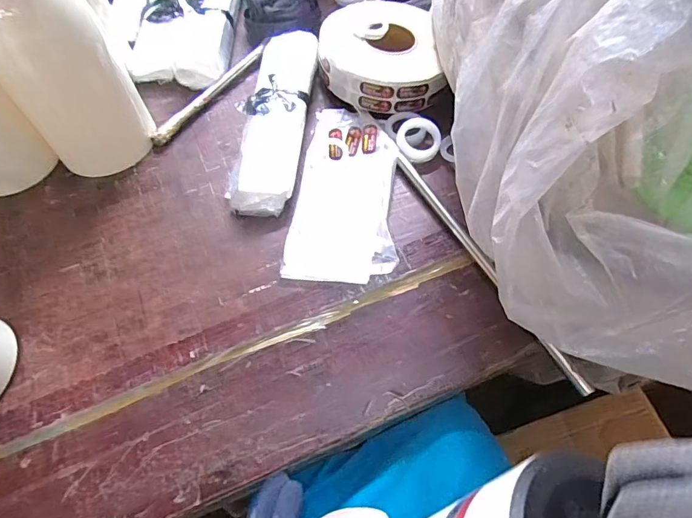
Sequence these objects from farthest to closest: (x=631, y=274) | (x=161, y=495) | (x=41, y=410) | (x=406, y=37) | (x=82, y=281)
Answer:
(x=406, y=37) → (x=82, y=281) → (x=41, y=410) → (x=161, y=495) → (x=631, y=274)

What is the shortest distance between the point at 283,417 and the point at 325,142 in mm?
365

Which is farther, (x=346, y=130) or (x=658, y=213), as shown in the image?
(x=346, y=130)

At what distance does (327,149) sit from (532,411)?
1.958ft

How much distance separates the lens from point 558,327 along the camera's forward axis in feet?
1.137

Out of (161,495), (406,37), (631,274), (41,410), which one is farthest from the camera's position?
(406,37)

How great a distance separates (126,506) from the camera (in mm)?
407

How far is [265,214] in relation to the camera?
56.6 cm

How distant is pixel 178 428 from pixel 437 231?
35.8 centimetres

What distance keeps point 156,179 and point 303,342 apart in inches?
12.37

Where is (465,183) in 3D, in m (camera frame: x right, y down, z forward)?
(0.110, -0.070, 0.417)

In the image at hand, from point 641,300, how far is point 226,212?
45.3cm

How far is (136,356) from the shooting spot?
481 mm

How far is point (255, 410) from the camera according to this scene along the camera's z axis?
45.0 cm

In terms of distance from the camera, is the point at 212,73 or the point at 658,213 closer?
the point at 658,213

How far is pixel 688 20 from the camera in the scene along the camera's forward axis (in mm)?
288

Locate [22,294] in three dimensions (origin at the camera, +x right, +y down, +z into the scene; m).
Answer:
(-0.380, 0.041, 0.528)

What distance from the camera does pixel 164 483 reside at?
0.418 m

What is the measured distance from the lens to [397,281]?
0.523 m

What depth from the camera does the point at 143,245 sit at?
55.4 cm

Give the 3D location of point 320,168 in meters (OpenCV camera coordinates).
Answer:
(-0.034, -0.120, 0.602)

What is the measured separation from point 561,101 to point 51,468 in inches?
21.28

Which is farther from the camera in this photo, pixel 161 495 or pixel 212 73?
pixel 212 73
